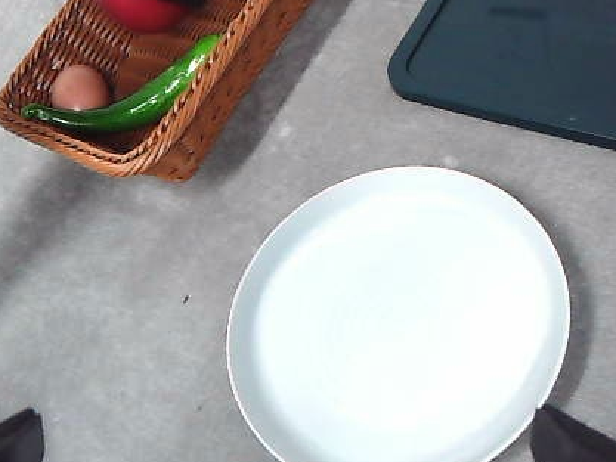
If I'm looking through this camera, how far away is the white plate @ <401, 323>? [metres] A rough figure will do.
It's about 0.36 m away.
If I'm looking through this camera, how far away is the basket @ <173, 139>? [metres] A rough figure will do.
It's about 0.43 m away.
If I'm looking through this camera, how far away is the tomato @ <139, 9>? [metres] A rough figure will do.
It's about 0.49 m away.
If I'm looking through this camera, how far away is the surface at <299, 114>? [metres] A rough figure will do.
It's about 0.48 m away.
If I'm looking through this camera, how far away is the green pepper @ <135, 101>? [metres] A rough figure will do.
It's about 0.50 m away.
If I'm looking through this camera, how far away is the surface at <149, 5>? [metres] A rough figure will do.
It's about 0.49 m away.
